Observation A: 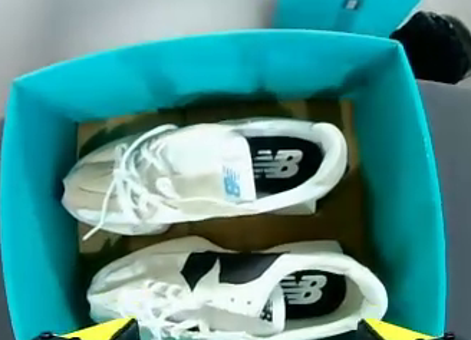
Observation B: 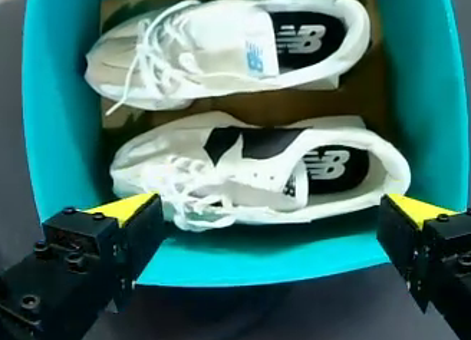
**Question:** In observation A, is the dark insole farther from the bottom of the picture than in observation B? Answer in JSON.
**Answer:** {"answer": "no"}

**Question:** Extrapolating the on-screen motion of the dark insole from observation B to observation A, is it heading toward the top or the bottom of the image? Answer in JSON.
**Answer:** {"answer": "the bottom"}

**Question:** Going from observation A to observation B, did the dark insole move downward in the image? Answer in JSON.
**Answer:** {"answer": "no"}

